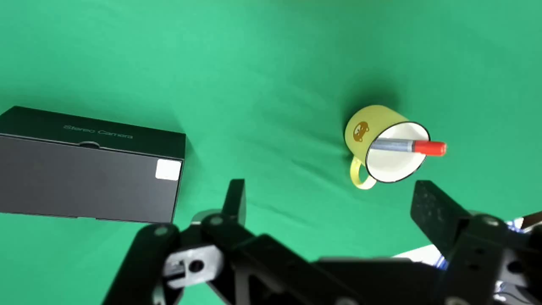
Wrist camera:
The pen at <400, 145> sits 43.3 cm from the camera.
The scene depth at the mug at <378, 121> is 42.2 cm.
The distance separating the cloth at <271, 84> and the handle at <355, 171> is roughly 19.2 cm.
From the viewpoint of this photo, the box at <89, 169> is 35.0 cm away.
Of the two, the cloth at <271, 84> and point <503, 249>, the one nearest the camera is point <503, 249>.
In this image, point <394, 193> is behind point <136, 98> by roughly 18.2 cm.
Weighing point <406, 201> against point <317, 82> for camera distance, the nearer is point <317, 82>.
The camera sees the handle at <355, 171> at a depth of 49.0 cm.
